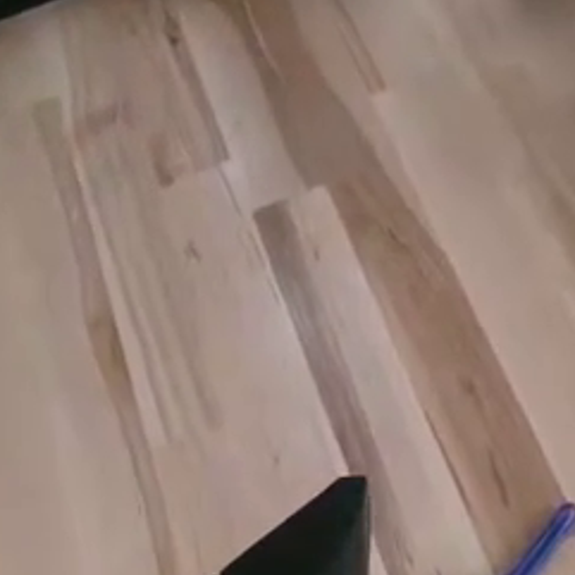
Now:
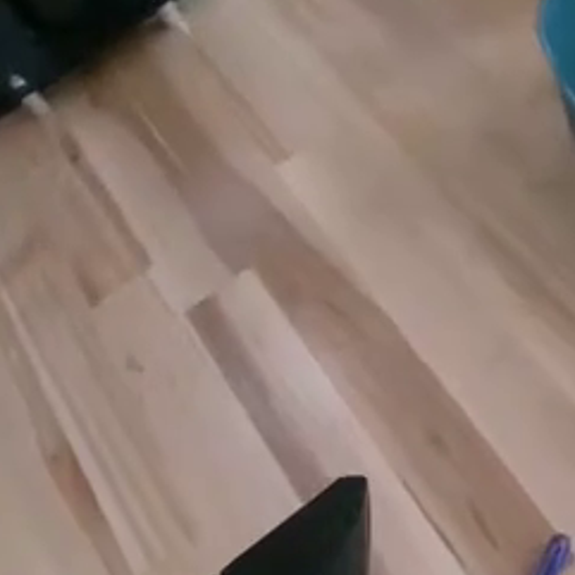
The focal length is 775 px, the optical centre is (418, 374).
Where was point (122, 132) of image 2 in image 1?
[225, 24]
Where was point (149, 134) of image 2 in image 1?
[251, 33]
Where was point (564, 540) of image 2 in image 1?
[572, 509]
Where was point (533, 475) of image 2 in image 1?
[555, 444]
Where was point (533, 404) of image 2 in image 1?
[570, 377]
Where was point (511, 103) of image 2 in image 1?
out of view
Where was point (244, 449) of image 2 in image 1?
[282, 355]
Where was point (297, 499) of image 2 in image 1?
[323, 414]
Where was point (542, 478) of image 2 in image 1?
[564, 448]
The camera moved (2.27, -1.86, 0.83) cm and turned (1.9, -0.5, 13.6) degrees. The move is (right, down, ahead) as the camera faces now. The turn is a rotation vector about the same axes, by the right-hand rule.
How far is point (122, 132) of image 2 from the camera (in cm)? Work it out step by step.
Match in image 1: (225, 24)
Lens distortion: small
Corrected for the turn = (225, 24) rotated by (-1.9, 0.5, -13.6) degrees = (162, 108)
Disparity in x = 162 - 122 = 40 px
Pixels from centre = 162 - 418 = -256 px
Depth = (focal length · move right - pixels from centre · move ahead) / disparity = (775 · 2.27 - (-256) · 0.83) / 40 = (1759.25 - (-212.48)) / 40 = 1971.73 / 40 = 49.3 cm
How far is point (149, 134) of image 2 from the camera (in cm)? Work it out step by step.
Match in image 1: (251, 33)
Lens distortion: small
Corrected for the turn = (251, 33) rotated by (-1.9, 0.5, -13.6) degrees = (189, 111)
Disparity in x = 189 - 149 = 40 px
Pixels from centre = 189 - 418 = -229 px
Depth = (focal length · move right - pixels from centre · move ahead) / disparity = (775 · 2.27 - (-229) · 0.83) / 40 = (1759.25 - (-190.07)) / 40 = 1949.32 / 40 = 48.7 cm
